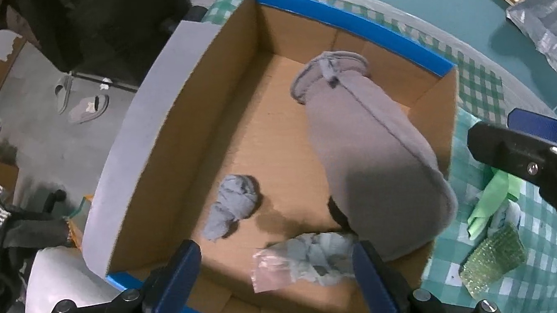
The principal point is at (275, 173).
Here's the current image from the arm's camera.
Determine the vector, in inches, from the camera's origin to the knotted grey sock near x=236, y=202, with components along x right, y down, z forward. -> (-1.5, 1.0, 9.8)
